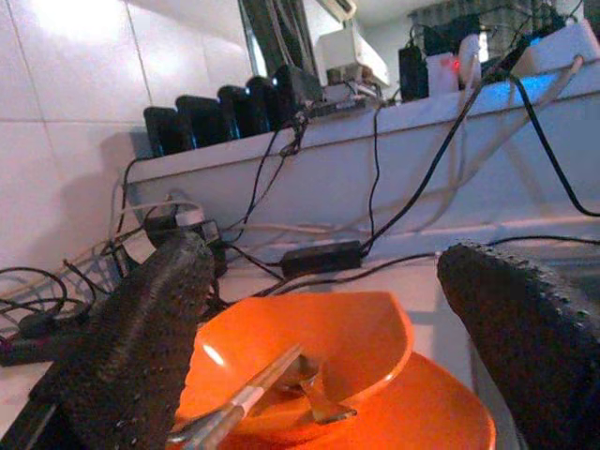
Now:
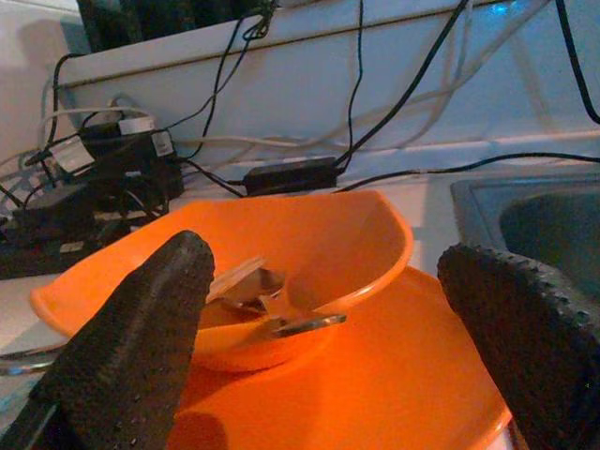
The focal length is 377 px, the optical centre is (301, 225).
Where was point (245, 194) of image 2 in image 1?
[281, 276]
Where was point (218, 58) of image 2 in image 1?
[258, 160]
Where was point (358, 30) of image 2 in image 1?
[374, 137]
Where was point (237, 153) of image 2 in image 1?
[274, 237]
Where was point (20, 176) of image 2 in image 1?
[92, 261]
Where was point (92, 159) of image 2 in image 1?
[153, 248]
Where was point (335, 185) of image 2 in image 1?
[360, 266]
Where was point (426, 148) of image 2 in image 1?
[439, 233]
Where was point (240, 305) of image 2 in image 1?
[287, 388]
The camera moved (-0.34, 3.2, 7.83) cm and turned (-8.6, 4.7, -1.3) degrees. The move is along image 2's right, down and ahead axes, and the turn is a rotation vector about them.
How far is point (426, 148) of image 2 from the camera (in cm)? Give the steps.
Same point in image 1: (439, 233)
Lens distortion: small
With the camera's turn undone = (439, 233) rotated by (8.6, -4.7, 1.3) degrees = (406, 179)
Parallax in y = 179 − 148 = 31 px
Pixels from centre = 179 − 225 = -46 px
Depth = (focal length × move down − pixels from centre × move ahead) / parallax = (377 × 3.2 − (-46) × 7.83) / 31 = (1206.4 − (-360.18)) / 31 = 1566.58 / 31 = 50.5 cm
